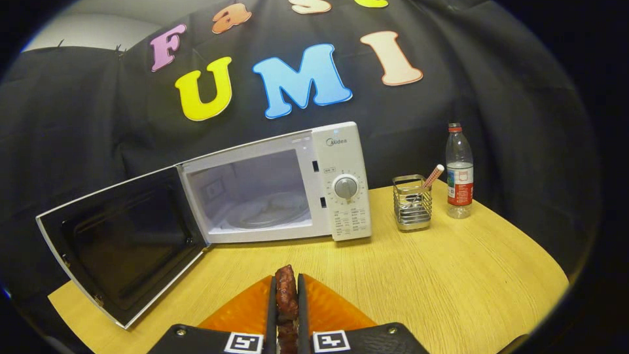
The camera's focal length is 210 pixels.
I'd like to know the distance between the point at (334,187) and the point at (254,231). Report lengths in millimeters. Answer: 207 millimeters
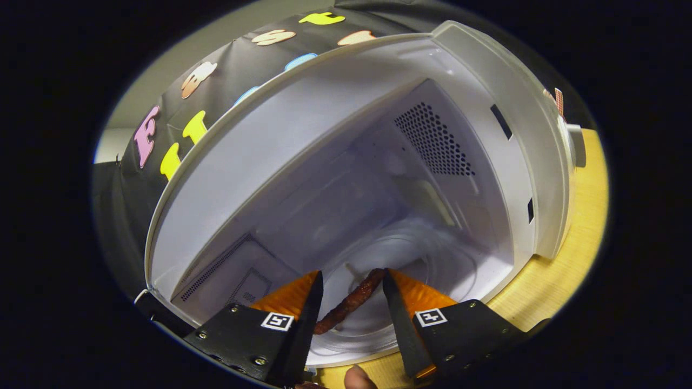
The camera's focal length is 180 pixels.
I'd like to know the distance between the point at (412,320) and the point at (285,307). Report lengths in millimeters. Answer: 66 millimeters
